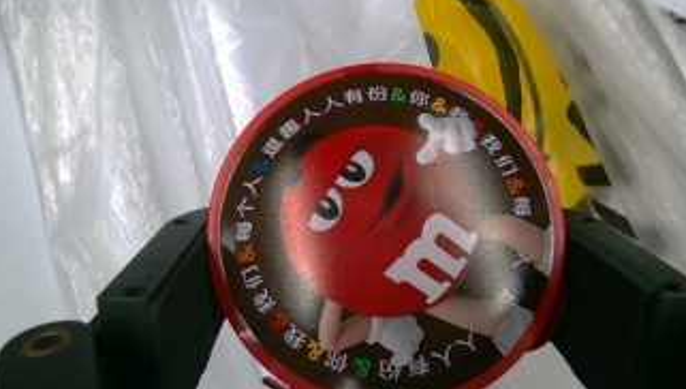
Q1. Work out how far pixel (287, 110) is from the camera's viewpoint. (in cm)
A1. 8.6 cm

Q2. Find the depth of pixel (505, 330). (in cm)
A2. 7.9 cm

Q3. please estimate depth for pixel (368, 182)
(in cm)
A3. 8.4 cm

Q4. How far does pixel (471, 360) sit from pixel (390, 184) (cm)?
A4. 3.3 cm

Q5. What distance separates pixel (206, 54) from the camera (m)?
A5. 0.206 m

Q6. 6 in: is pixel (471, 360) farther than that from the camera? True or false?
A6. false

